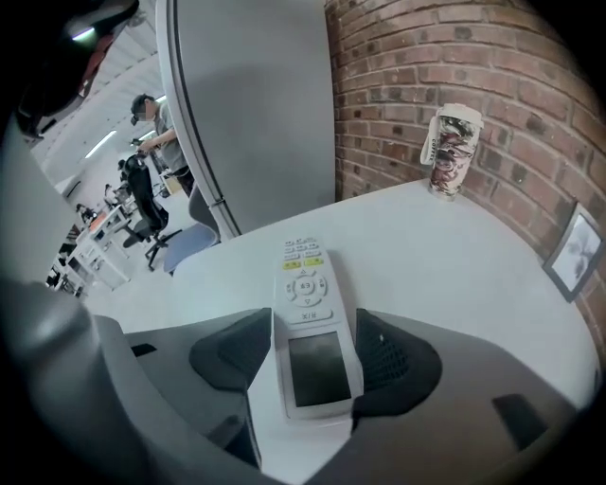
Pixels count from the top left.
Question: Which is nearer to us in this shot, the spot at (x=386, y=281) or the white remote control at (x=310, y=326)?
(A) the white remote control at (x=310, y=326)
(B) the spot at (x=386, y=281)
Answer: (A) the white remote control at (x=310, y=326)

Question: Tell me the distance from the camera to the spot at (x=423, y=236).
(A) 16.3 centimeters
(B) 27.4 centimeters
Answer: (A) 16.3 centimeters

Question: So how far is the spot at (x=423, y=236) from the white remote control at (x=310, y=326)?
(A) 34.0 centimeters
(B) 18.2 centimeters
Answer: (B) 18.2 centimeters

Question: I want to know how far the spot at (x=371, y=228) is from the camera.
(A) 18.3 centimeters
(B) 7.3 centimeters
(C) 28.8 centimeters
(D) 11.6 centimeters
Answer: (A) 18.3 centimeters

Question: Give me the direct distance from the spot at (x=386, y=281) to the spot at (x=318, y=204).
(A) 191.2 centimeters
(B) 58.0 centimeters
(C) 31.9 centimeters
(D) 105.3 centimeters
Answer: (B) 58.0 centimeters

Question: What distance is the spot at (x=374, y=261) from the camera at?
(A) 28.3 centimeters
(B) 14.4 centimeters
(C) 7.4 centimeters
Answer: (B) 14.4 centimeters

Question: the spot at (x=208, y=245) further from lens than the spot at (x=295, y=162)
(A) No
(B) Yes
Answer: (B) Yes

Question: How much distance separates the camera from the spot at (x=318, y=204)?
(A) 66.3 centimeters
(B) 32.7 centimeters
(C) 134.3 centimeters
Answer: (A) 66.3 centimeters

